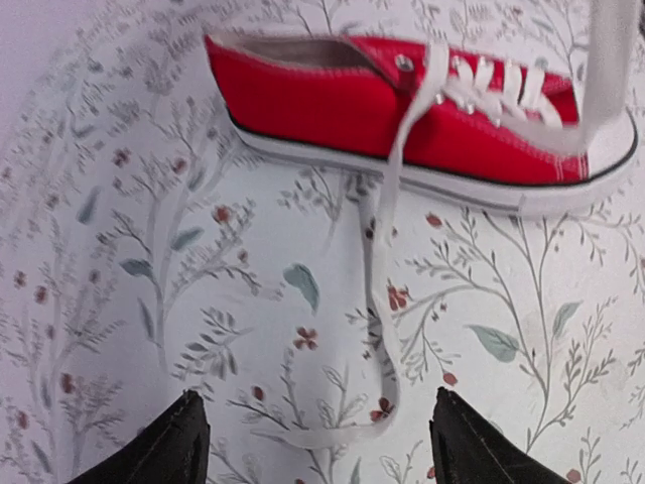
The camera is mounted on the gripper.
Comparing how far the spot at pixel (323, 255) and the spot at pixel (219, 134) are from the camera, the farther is the spot at pixel (219, 134).
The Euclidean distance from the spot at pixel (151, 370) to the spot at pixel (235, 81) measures 16.8 cm.
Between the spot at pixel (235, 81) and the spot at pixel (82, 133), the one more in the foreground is the spot at pixel (235, 81).
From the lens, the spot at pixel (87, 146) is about 24.3 cm away.
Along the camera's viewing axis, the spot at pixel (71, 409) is 17.3 cm out.
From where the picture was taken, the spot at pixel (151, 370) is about 17.5 cm away.
